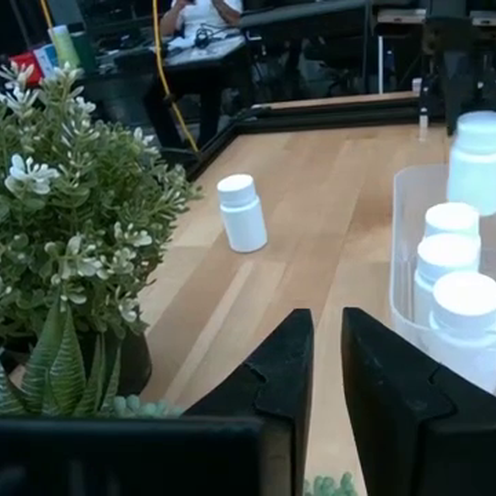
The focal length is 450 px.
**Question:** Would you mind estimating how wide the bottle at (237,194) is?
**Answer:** It's about 4.0 centimetres across.

